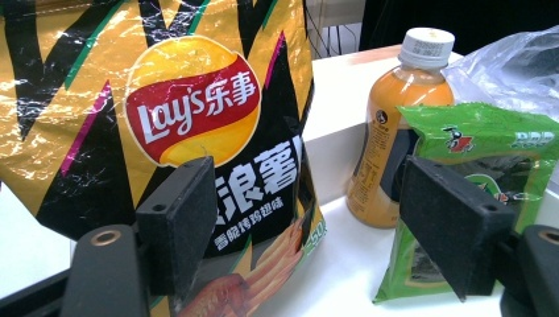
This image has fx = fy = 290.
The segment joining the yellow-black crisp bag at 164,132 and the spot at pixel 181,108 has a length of 0.012 m.
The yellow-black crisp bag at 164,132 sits 0.115 m from the camera.
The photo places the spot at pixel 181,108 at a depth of 0.118 m.
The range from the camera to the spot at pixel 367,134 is 0.235 m.
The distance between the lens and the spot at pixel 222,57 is 0.127 m.
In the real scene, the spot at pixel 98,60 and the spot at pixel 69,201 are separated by 0.052 m, point to point.
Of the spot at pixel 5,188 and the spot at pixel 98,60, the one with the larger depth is the spot at pixel 5,188.
